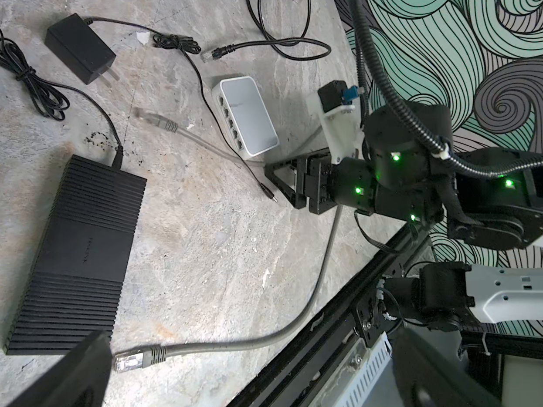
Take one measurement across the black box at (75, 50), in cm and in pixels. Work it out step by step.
Actual size: about 3.9 cm
Edges: (64, 62), (94, 32)
Size in pixels = sqrt((94 - 64)^2 + (62 - 32)^2) = 42 px
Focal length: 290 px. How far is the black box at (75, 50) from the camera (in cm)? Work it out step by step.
Distance = focal length * actual size / size in pixels = 290 * 3.9 / 42 = 26.9 cm
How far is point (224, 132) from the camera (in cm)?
39.6
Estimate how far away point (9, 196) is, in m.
0.234
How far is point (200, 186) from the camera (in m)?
0.350
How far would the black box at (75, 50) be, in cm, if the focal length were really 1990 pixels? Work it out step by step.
Distance = focal length * actual size / size in pixels = 1990 * 3.9 / 42 = 184.8 cm
